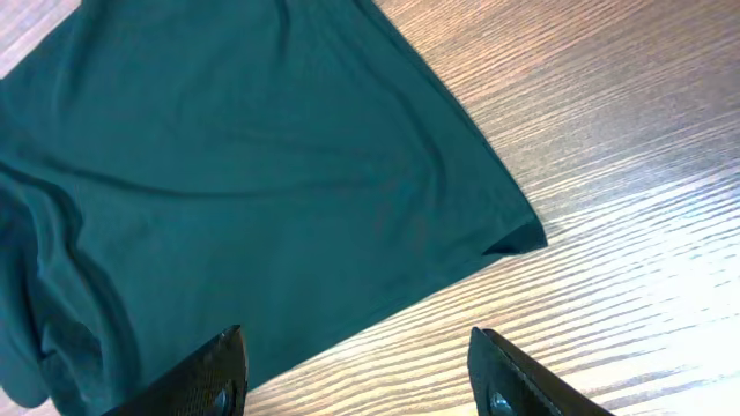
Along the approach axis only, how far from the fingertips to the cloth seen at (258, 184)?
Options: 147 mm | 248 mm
248 mm
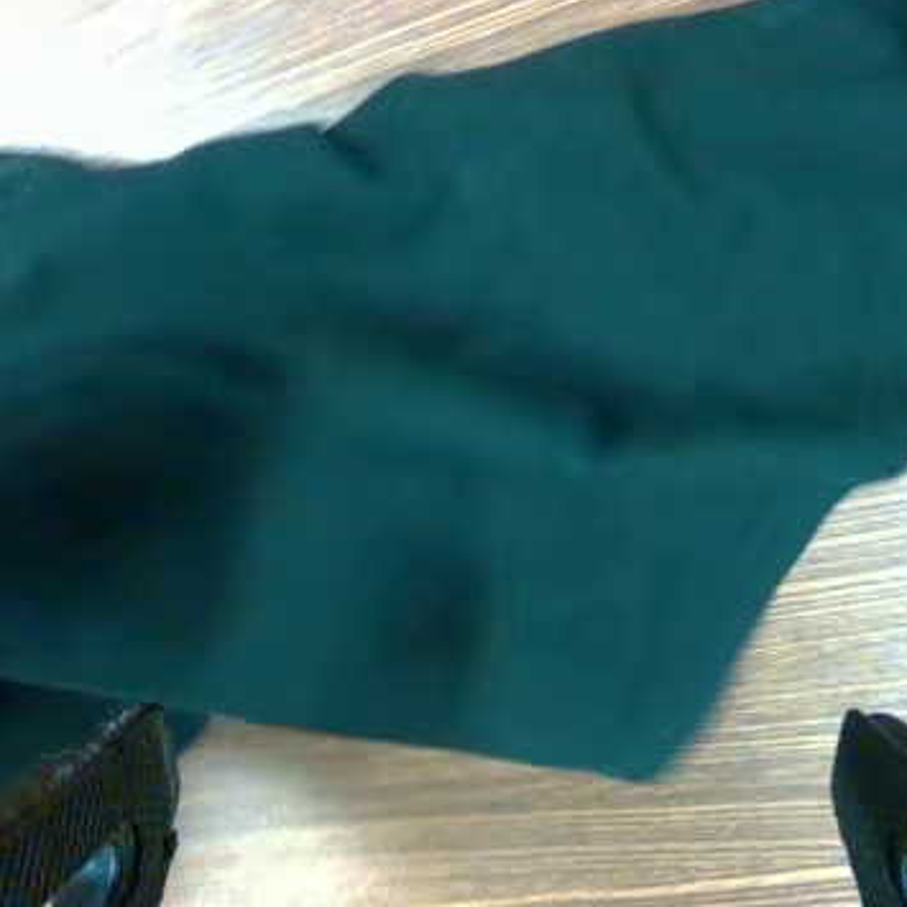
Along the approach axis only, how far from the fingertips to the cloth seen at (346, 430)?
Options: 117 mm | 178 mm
178 mm
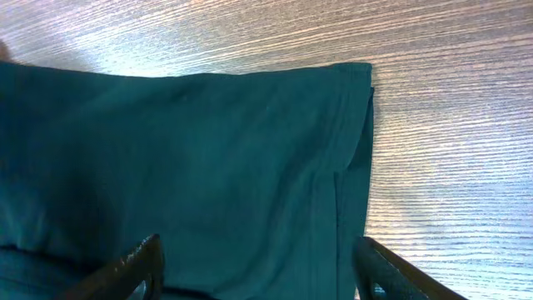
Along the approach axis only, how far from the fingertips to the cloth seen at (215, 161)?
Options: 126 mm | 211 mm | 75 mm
126 mm
